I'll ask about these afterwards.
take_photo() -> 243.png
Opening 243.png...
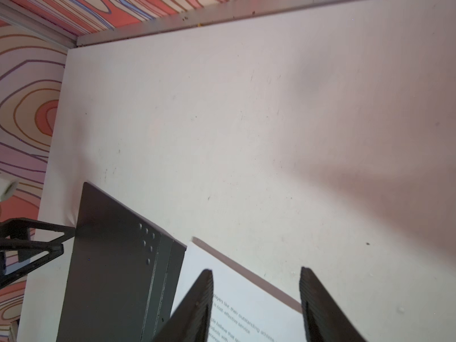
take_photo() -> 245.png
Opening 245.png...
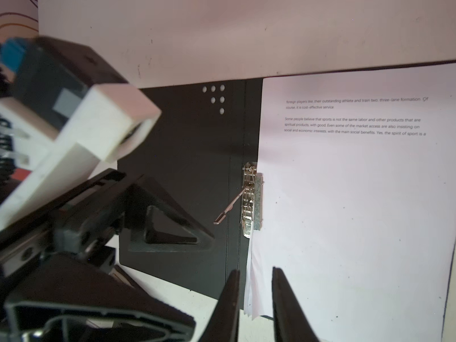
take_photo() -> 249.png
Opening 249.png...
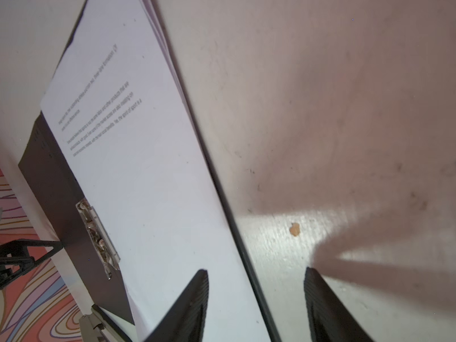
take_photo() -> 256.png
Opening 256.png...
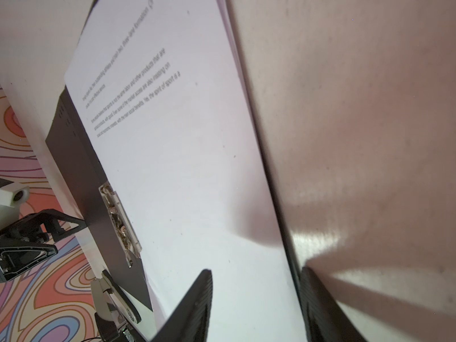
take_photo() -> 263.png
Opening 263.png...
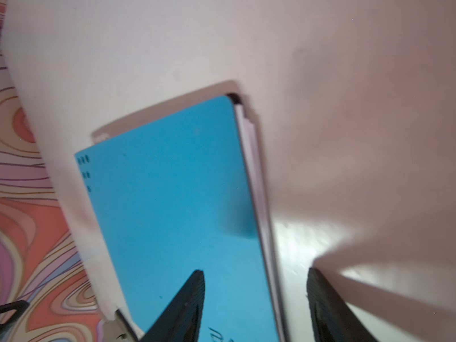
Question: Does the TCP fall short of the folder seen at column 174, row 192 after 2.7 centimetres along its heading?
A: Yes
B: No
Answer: A

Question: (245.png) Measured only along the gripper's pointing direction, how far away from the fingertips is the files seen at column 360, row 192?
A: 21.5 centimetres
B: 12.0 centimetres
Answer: B

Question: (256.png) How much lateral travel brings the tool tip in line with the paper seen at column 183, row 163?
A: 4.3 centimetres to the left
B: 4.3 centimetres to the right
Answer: A

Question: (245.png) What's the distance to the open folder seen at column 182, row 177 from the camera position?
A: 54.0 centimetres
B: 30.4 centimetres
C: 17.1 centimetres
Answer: B

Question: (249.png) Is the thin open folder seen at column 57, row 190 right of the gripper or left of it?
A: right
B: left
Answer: B

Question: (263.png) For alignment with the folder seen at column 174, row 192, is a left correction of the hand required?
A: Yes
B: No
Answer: A

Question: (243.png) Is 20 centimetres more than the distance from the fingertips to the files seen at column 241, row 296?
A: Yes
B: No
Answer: A

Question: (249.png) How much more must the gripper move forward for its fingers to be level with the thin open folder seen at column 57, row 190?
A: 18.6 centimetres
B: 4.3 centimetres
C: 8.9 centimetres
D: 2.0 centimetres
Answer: A

